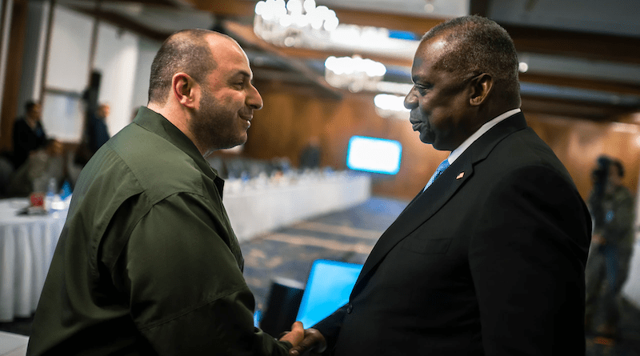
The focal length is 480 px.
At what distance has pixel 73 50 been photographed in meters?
9.66

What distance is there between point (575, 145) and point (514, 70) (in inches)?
711

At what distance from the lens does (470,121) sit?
108 centimetres

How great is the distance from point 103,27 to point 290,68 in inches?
179

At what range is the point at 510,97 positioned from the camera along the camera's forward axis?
106 centimetres

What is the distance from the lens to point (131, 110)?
11.9 m

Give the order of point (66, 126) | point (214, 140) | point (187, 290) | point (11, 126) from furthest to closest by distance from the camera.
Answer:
1. point (66, 126)
2. point (11, 126)
3. point (214, 140)
4. point (187, 290)

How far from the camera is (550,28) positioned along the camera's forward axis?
734 centimetres

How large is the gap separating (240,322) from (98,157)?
0.51 meters

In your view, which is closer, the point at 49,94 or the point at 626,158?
the point at 49,94

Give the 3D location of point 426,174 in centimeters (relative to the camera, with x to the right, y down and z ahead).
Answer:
(399, -15, 1798)

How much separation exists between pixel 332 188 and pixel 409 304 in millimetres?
10460

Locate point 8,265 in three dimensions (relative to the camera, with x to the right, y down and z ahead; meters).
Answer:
(-2.16, 0.60, 3.34)

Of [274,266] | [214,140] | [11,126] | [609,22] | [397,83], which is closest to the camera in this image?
[214,140]

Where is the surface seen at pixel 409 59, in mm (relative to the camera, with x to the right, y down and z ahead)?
(2124, -2819, 11477)

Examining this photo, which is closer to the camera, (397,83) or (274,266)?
(274,266)

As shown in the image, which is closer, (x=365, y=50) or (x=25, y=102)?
(x=25, y=102)

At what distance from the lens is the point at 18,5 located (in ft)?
27.1

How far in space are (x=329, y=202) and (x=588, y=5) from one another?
21.8ft

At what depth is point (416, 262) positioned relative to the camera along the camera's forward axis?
1.01m

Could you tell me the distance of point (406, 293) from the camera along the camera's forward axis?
1.02 metres

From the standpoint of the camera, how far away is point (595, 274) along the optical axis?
4539mm

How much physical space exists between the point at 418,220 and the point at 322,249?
586 centimetres
